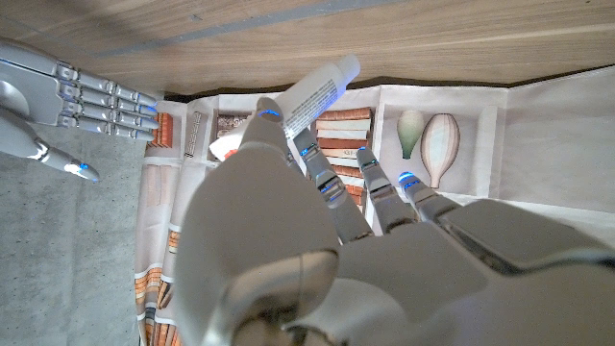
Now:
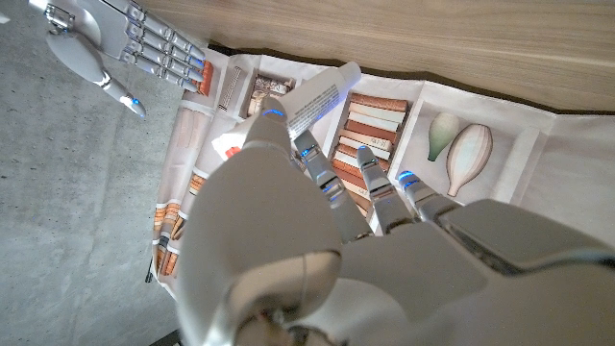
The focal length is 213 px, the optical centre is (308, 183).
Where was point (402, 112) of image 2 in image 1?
[367, 119]
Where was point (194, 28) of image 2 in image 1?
[145, 83]
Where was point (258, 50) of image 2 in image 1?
[214, 91]
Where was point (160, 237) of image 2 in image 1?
[146, 310]
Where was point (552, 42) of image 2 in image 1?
[487, 25]
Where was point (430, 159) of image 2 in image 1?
[405, 157]
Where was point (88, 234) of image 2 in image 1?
[59, 330]
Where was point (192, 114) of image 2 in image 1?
[159, 170]
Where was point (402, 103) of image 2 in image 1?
[365, 110]
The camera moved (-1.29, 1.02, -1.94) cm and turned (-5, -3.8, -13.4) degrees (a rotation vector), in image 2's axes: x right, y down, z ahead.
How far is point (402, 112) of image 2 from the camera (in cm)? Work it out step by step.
Same point in image 1: (367, 119)
Lens distortion: small
Without the rotation = (367, 119) rotated by (5, 3.8, 13.4) degrees = (401, 115)
Disparity in y = 115 - 112 = 3 px, too small to triangulate
Depth by eye ≈ 42.7 cm
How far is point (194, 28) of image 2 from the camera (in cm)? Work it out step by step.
Same point in image 1: (145, 83)
Lens distortion: small, but non-square pixels can throw off triangulation
Depth by eye ≈ 72.0 cm
